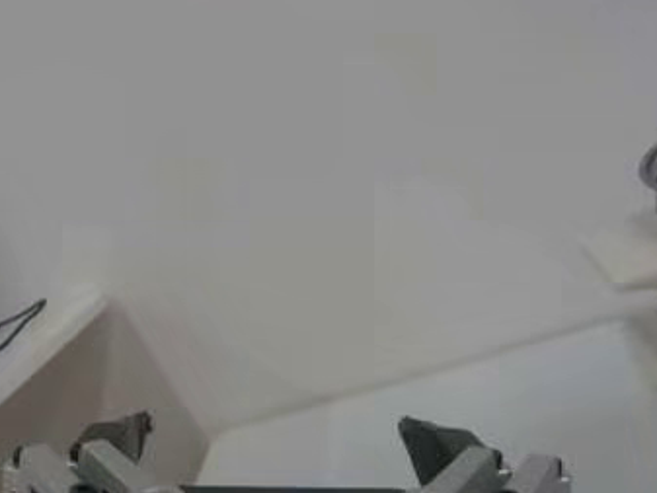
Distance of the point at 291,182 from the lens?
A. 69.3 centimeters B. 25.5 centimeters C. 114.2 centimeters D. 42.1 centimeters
A
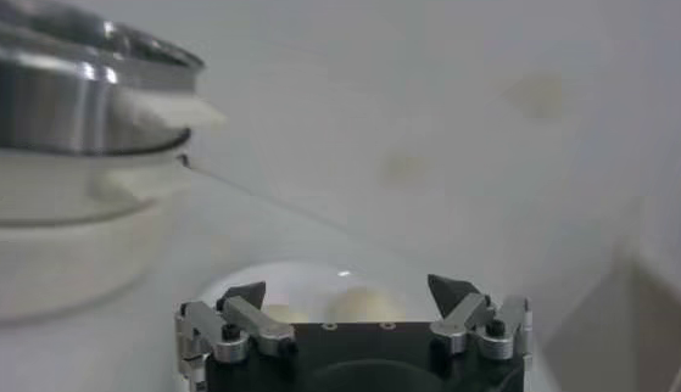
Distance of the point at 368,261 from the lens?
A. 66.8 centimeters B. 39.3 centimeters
A
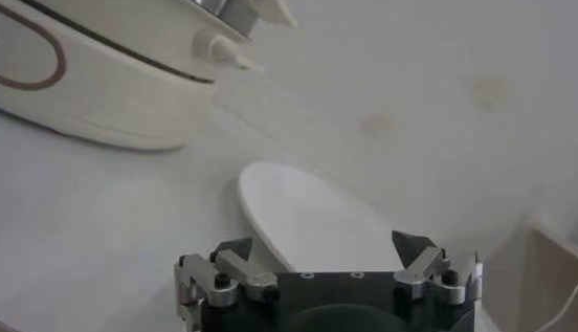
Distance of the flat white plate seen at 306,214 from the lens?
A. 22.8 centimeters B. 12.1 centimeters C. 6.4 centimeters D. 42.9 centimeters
D
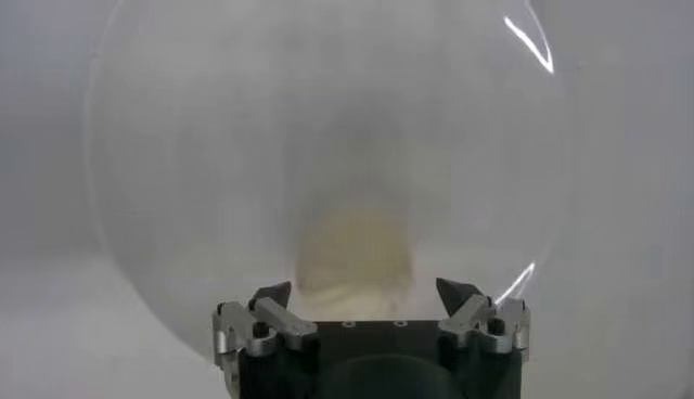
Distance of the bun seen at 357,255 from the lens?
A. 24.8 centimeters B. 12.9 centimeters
A
